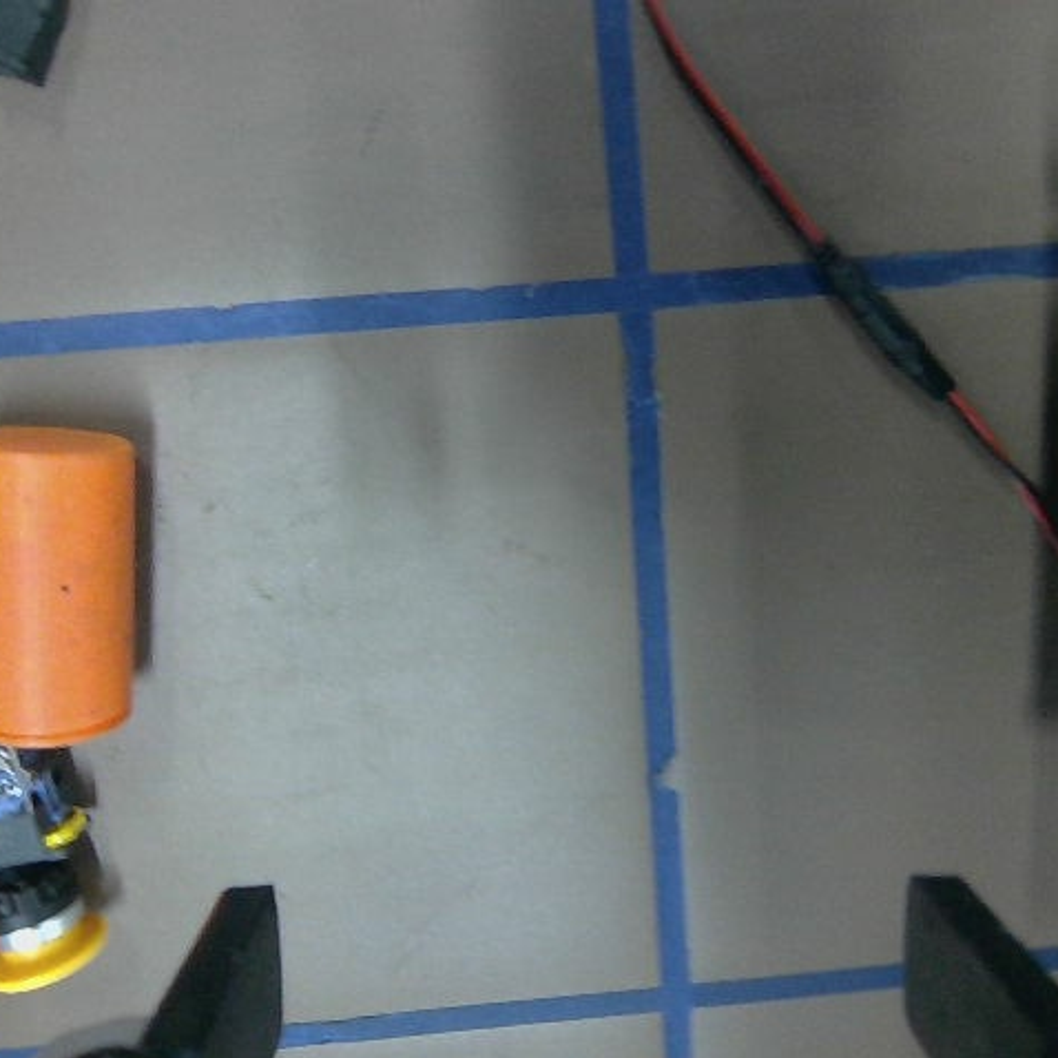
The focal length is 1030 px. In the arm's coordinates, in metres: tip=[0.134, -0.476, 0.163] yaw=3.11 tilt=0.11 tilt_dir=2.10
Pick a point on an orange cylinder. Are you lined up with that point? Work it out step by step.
Orange cylinder: at (43, 496)
Where the gripper would land: (515, 611)
Error right in the picture ≈ -0.123 m
Error up in the picture ≈ 0.048 m
Picture right, in the arm's axes = (cos(yaw), sin(yaw)) = (cos(3.11), sin(3.11)) = (-1.000, 0.032)
Picture up, in the arm's axes = (-sin(yaw), cos(yaw)) = (-0.032, -1.000)
Move = error right × picture right + error up × picture up = -0.123 × (-1.000, 0.032) + 0.048 × (-0.032, -1.000) = (0.121, -0.052) m
Goal = tip + move = (0.134, -0.476) + (0.121, -0.052) = (0.255, -0.528) m
Distance to move = √(0.121² + (-0.052)²) = 0.132 m
Lined up (within 0.02 m)? 0.132 ≥ 0.02, so no
